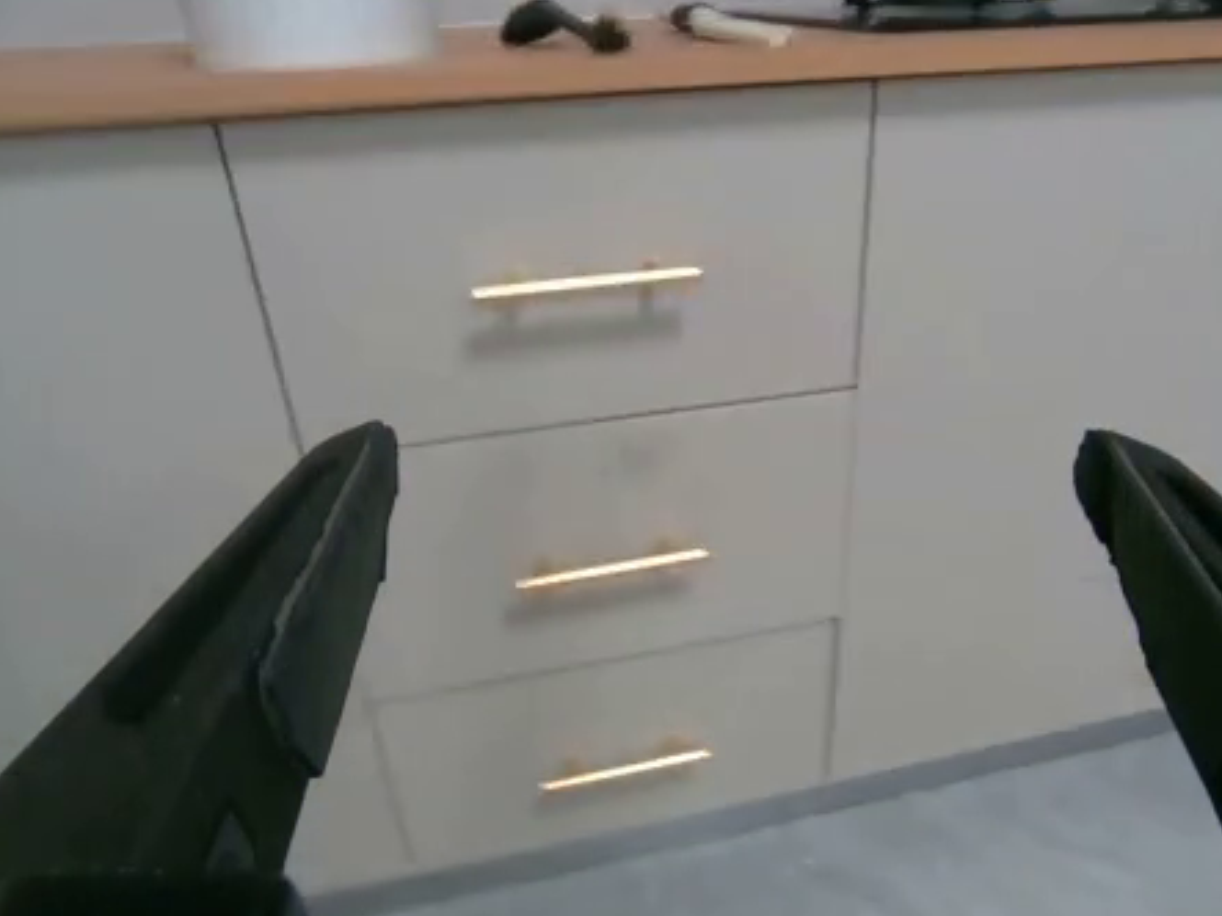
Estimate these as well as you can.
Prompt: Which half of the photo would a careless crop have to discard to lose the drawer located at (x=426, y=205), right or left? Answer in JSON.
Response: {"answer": "left"}

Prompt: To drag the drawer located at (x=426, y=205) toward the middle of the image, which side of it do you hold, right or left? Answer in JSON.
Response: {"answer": "right"}

